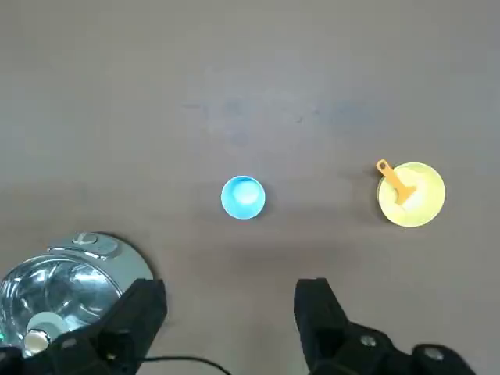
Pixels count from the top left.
0.1 metres wide hole, the light-blue cup pass or not
Answer: yes
Give the depth of the light-blue cup relative to the camera.
Answer: 0.600 metres
